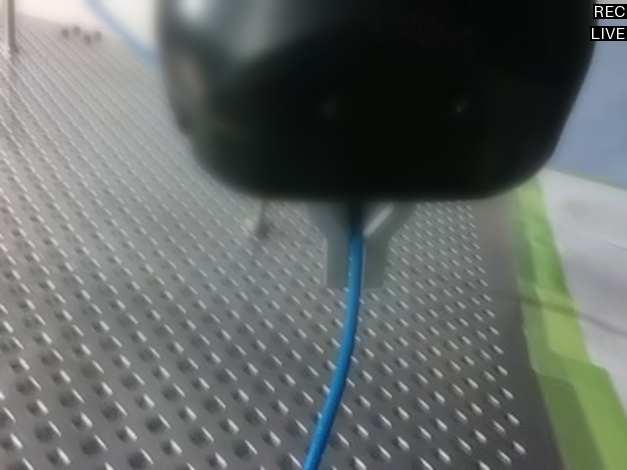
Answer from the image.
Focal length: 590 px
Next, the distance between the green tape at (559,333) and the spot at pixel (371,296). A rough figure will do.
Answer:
133mm
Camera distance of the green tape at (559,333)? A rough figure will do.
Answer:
410mm
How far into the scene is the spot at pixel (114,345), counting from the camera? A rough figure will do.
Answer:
302mm
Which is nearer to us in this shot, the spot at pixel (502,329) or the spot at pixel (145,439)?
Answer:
the spot at pixel (145,439)
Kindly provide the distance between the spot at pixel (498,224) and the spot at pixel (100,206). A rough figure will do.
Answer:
349mm
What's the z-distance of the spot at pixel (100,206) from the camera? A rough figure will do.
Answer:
416mm
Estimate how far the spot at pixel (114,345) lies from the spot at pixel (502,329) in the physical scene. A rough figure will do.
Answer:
247mm
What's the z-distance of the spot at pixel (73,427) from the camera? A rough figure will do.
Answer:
252mm
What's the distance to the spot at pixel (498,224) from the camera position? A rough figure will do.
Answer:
555mm
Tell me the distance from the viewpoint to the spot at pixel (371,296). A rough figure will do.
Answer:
397mm
